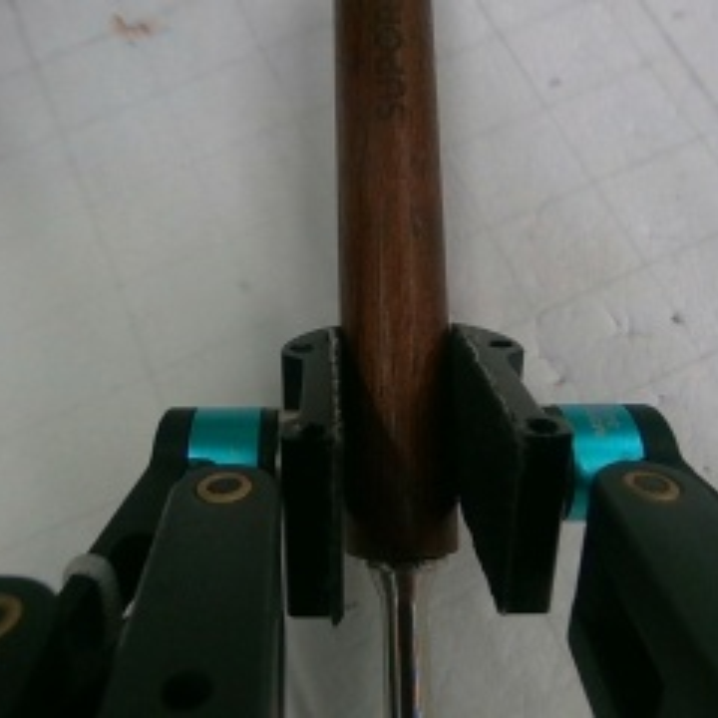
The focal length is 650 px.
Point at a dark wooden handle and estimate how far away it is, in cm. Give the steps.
Location: (402, 501)
Edges: (343, 282), (445, 279)
Size in pixels = √((445 − 343)² + (282 − 279)²) = 102 px
Actual size ≈ 1.4 cm
Distance = focal length × actual size ÷ size in pixels = 650 × 1.4 ÷ 102 = 8.9 cm
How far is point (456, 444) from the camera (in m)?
0.089
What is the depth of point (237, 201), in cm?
13.3
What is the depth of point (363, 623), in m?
0.112
